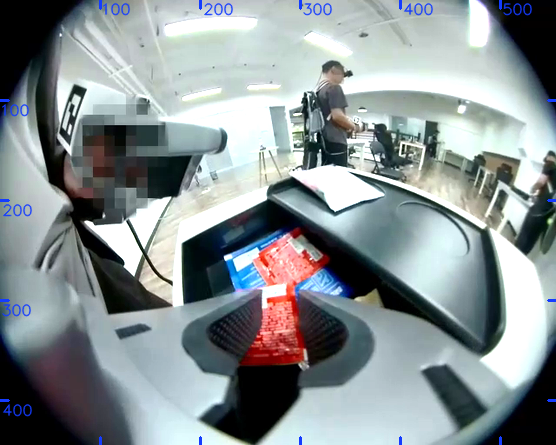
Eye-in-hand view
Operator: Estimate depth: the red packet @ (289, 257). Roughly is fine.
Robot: 142 millimetres
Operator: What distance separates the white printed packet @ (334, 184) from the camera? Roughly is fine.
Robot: 137 millimetres
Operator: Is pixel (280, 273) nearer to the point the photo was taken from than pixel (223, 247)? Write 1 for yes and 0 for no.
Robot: 1
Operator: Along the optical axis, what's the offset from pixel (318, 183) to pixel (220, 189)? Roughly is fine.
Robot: 2863 millimetres
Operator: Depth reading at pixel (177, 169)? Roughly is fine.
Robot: 112 millimetres
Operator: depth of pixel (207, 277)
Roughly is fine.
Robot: 153 millimetres
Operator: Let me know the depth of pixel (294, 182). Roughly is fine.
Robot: 175 millimetres
